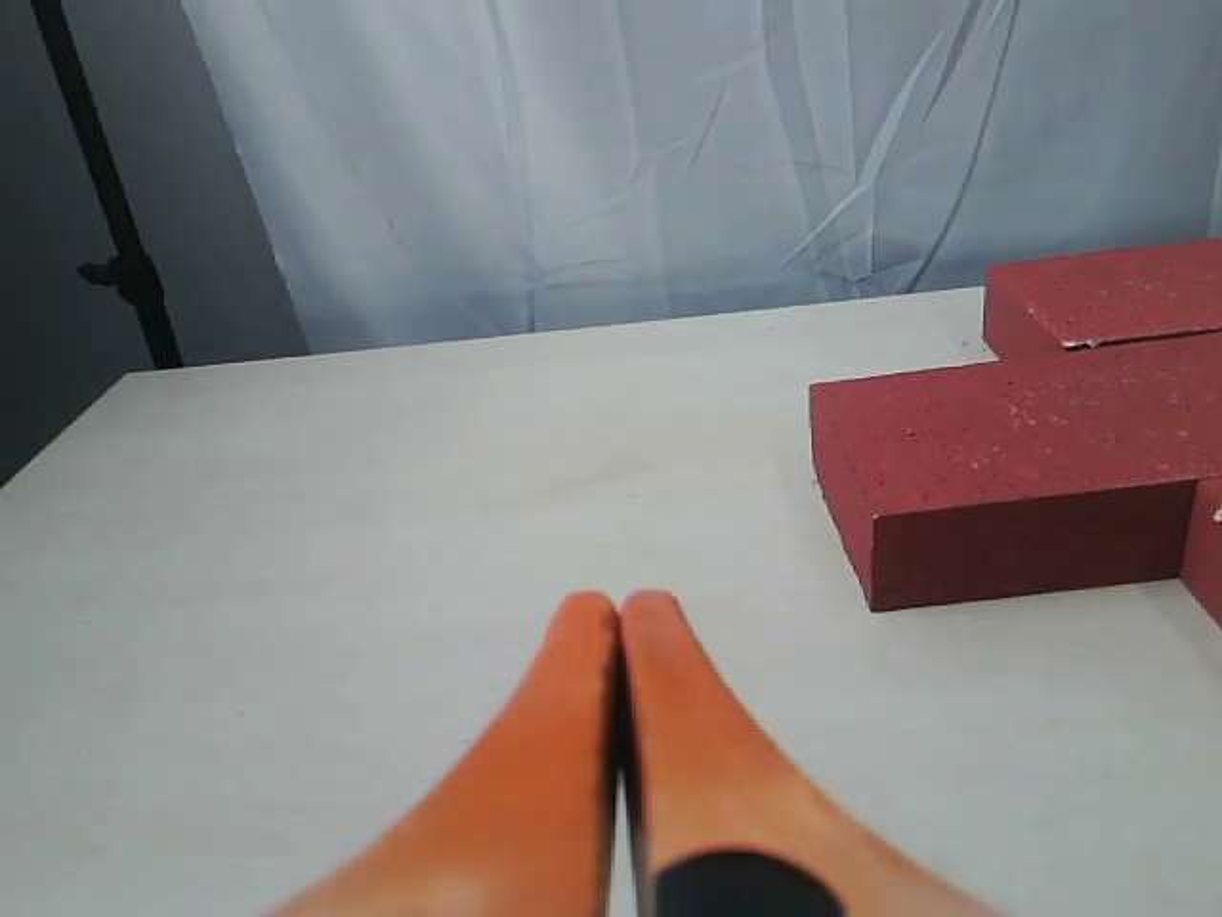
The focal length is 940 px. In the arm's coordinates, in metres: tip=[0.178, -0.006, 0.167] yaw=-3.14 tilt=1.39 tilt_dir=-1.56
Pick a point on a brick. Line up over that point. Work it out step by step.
Brick: at (1003, 478)
Where the gripper would land: below the image
Offset right in the image ~ 0.148 m
Offset up in the image ~ 0.228 m
Image right, in the arm's axes = (cos(yaw), sin(yaw)) = (cos(-3.14), sin(-3.14)) = (-1.000, -0.002)
Image up, in the arm's axes = (-sin(yaw), cos(yaw)) = (0.002, -1.000)
Move = offset right * image right + offset up * image up = 0.148 * (-1.000, -0.002) + 0.228 * (0.002, -1.000) = (-0.148, -0.228) m
Goal = tip + move = (0.178, -0.006) + (-0.148, -0.228) = (0.030, -0.234) m
Length of the move = sqrt((-0.148)**2 + (-0.228)**2) = 0.272 m
Lined up before moving (within 0.02 m)? 0.272 >= 0.02, so no
